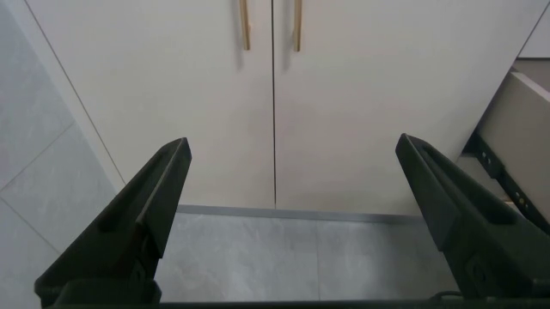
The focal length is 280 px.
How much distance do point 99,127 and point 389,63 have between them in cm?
62.1

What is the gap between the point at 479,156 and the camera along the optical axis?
58.2cm

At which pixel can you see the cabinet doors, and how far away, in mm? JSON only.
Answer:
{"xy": [361, 112], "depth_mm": 565}

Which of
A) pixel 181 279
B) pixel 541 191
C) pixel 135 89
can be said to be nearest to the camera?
pixel 541 191

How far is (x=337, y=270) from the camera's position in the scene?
31.06 inches

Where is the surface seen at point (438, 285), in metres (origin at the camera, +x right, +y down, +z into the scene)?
(0.449, 0.351, 0.753)

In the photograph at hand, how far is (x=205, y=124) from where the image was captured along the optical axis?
0.608 meters

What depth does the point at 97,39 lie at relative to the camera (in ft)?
1.609

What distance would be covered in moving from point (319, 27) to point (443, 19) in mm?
193

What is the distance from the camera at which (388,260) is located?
0.805 m

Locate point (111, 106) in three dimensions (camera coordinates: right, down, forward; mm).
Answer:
(-343, -106, 589)

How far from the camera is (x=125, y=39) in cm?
48.8

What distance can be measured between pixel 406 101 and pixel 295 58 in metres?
0.235

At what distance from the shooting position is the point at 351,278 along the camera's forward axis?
2.532 ft

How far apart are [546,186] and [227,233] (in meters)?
0.765

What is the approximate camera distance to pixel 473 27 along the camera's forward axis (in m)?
0.443

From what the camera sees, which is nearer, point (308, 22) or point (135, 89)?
point (308, 22)
